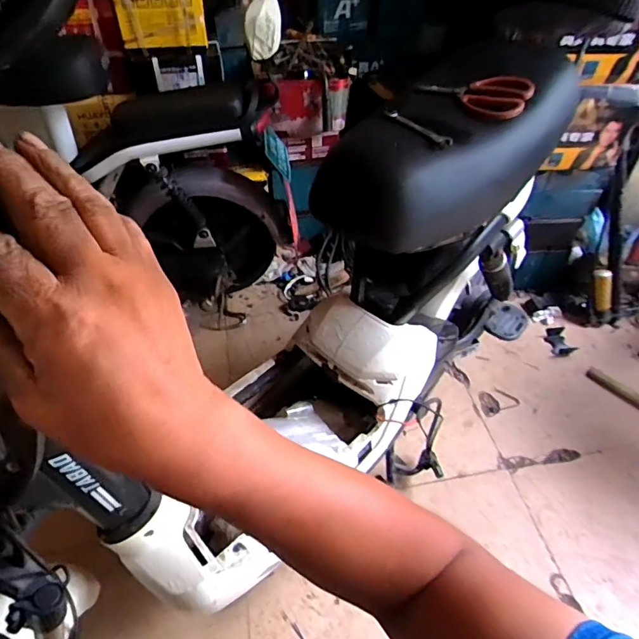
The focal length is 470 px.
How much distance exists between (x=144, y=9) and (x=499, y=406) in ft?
4.173

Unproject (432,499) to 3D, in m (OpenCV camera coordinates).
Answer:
(0.247, 0.395, 1.039)

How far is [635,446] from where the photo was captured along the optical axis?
3.894ft

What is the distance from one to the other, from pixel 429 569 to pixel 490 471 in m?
0.839

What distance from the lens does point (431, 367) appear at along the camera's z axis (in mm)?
812

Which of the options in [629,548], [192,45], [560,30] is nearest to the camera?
[560,30]

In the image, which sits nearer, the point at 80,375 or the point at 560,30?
the point at 80,375

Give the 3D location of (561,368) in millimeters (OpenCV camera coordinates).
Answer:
(692, 141, 1357)

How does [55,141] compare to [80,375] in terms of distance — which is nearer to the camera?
[80,375]

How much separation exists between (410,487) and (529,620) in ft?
2.478

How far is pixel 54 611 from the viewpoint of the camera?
0.450 meters

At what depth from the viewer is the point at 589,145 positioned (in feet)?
3.898

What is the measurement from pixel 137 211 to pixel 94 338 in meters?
1.058

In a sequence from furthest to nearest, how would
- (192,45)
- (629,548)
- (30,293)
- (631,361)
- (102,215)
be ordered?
(631,361), (192,45), (629,548), (102,215), (30,293)

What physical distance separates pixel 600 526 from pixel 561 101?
0.879 metres

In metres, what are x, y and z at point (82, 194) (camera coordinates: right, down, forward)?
(-0.118, -0.062, 0.235)

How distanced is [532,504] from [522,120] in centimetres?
81.8

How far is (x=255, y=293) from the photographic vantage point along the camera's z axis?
1495mm

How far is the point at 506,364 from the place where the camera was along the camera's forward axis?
133.6 cm

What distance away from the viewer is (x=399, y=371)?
0.773 m

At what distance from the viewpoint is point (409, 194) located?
1.978ft

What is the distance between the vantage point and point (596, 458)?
1.146 metres

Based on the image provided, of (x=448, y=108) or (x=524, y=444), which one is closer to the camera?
(x=448, y=108)
